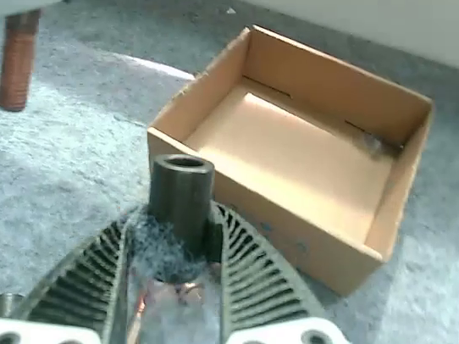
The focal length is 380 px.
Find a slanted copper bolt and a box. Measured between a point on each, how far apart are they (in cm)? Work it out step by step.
Slanted copper bolt: pixel (21, 25), depth ≈ 11.5 cm
Box: pixel (312, 141), depth ≈ 31.9 cm
Difference across the image ≈ 15.3 cm
Depth difference = 31.9 - 11.5 = 20.4 cm
Distance = sqrt(difference across the image^2 + depth difference^2) = sqrt(15.3^2 + 20.4^2) = 25.5 cm
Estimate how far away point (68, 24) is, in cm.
40.1
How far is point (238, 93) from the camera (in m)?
0.349
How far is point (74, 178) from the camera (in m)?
0.278
